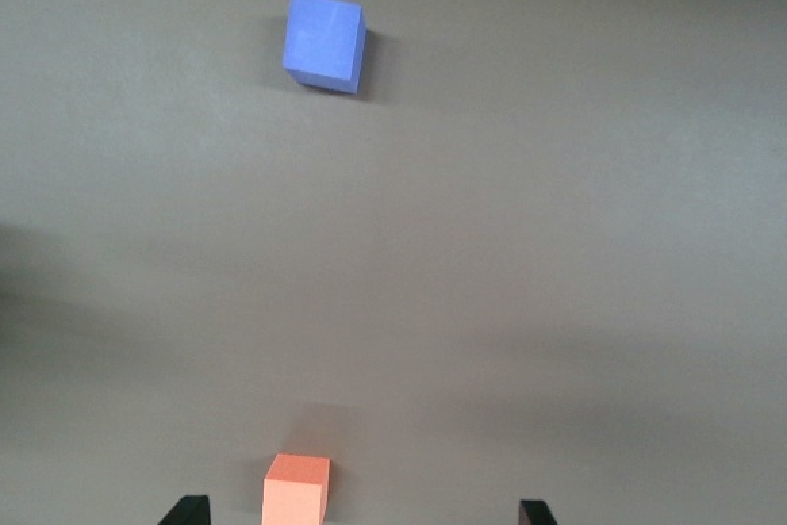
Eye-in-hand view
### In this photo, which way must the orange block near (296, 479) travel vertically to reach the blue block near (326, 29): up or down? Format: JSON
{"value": "up"}

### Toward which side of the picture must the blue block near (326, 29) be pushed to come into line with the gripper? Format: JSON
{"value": "right"}

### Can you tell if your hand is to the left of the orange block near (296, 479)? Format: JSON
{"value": false}

